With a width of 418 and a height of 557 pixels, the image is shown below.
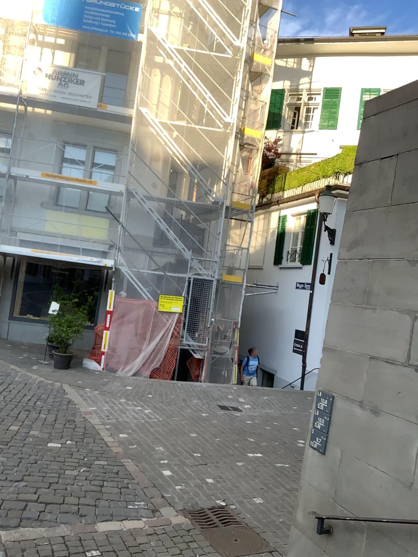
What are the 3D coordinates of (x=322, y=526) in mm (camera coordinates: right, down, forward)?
(665, 1482, 2715)

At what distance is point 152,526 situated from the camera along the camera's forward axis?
425cm

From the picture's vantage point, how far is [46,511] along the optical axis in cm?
423

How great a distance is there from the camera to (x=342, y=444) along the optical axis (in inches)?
105

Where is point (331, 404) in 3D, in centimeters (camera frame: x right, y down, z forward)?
(74, 80, 281)

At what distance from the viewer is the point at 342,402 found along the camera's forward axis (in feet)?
8.93

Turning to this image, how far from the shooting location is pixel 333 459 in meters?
2.71

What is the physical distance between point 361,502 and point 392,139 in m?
2.04

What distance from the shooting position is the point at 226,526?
445 centimetres

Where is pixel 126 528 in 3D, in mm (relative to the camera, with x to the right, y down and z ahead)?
(-728, 2280, 4141)

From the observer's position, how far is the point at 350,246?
2904mm

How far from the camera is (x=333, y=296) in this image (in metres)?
2.95

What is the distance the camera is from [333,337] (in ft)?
9.49

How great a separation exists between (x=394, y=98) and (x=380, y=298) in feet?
3.97
